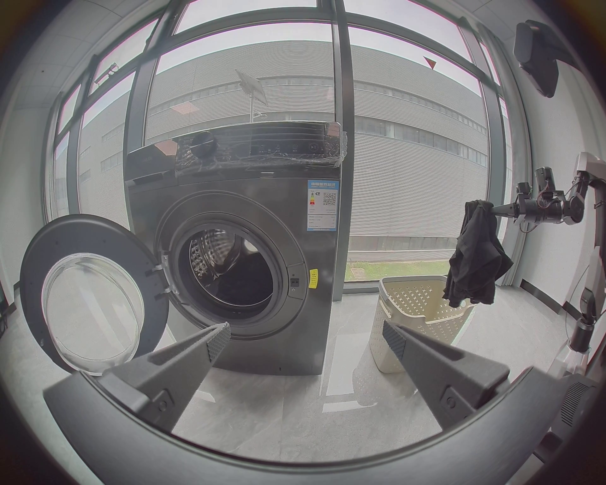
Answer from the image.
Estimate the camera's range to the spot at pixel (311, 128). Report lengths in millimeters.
298
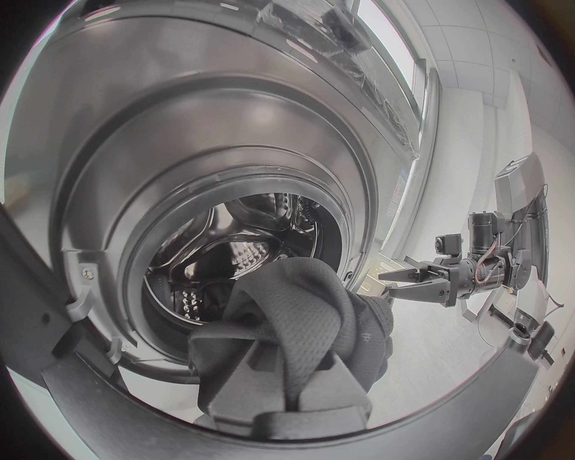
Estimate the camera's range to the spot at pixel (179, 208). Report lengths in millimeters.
97
